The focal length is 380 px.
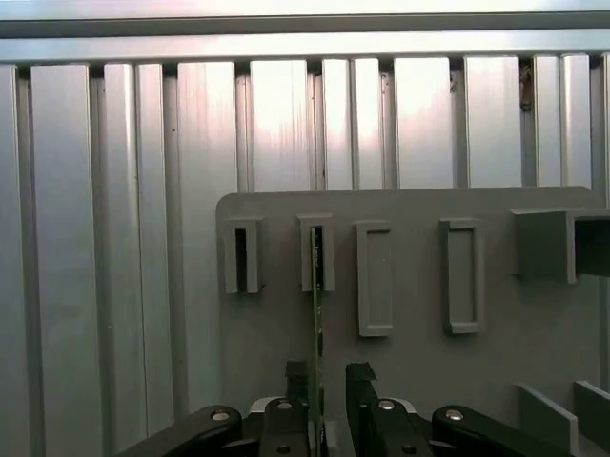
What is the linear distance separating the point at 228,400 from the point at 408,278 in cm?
11.6

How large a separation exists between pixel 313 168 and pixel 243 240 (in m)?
0.058

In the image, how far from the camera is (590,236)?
190 millimetres

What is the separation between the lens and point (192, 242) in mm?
206

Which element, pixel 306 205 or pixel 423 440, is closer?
pixel 423 440

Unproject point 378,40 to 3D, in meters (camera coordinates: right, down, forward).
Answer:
(0.042, -0.107, 0.207)

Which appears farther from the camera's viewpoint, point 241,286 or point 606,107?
point 606,107

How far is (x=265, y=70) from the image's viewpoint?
0.207m

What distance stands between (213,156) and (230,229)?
0.169 ft

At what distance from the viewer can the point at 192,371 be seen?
20.6 centimetres

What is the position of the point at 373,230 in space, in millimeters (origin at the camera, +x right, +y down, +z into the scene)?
(35, -2, 192)

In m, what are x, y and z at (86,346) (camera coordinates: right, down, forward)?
(-0.119, 0.062, 0.205)

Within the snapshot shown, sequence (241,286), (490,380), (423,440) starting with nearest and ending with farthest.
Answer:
(423,440), (241,286), (490,380)

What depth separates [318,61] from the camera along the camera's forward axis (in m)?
0.210

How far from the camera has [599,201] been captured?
212mm

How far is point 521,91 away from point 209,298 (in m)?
0.213

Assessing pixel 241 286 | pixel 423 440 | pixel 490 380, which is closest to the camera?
pixel 423 440

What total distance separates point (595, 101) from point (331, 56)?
0.506ft

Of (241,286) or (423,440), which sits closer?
(423,440)

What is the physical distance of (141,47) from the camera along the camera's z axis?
0.205m

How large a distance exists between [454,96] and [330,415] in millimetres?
188

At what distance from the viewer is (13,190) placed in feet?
0.671

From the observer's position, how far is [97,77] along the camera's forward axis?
21.0 centimetres
